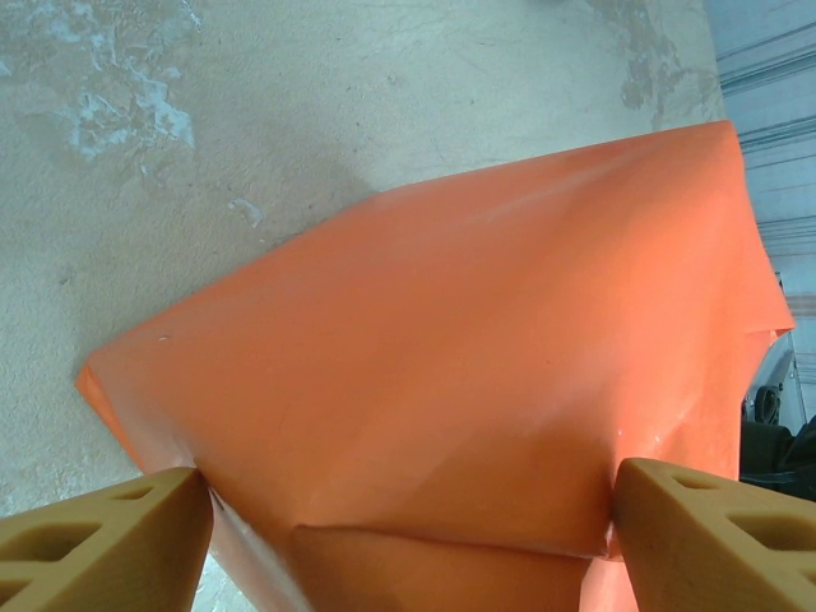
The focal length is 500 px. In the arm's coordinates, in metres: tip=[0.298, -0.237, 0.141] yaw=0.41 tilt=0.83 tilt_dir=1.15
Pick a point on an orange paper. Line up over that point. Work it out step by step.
Orange paper: at (415, 394)
Spot straight below the gripper: (407, 484)
Error right in the image ~ -0.006 m
Error up in the image ~ 0.018 m
Image right, in the arm's axes = (cos(yaw), sin(yaw)) = (cos(0.41), sin(0.41)) = (0.917, 0.399)
Image up, in the arm's axes = (-sin(yaw), cos(yaw)) = (-0.399, 0.917)
Move = error right * image right + error up * image up = -0.006 * (0.917, 0.399) + 0.018 * (-0.399, 0.917) = (-0.013, 0.014) m
Target = tip + move = (0.298, -0.237) + (-0.013, 0.014) = (0.285, -0.223) m
Distance to move = sqrt((-0.013)**2 + 0.014**2) = 0.019 m
Already lined up (within 0.02 m)? 0.019 < 0.02, so yes
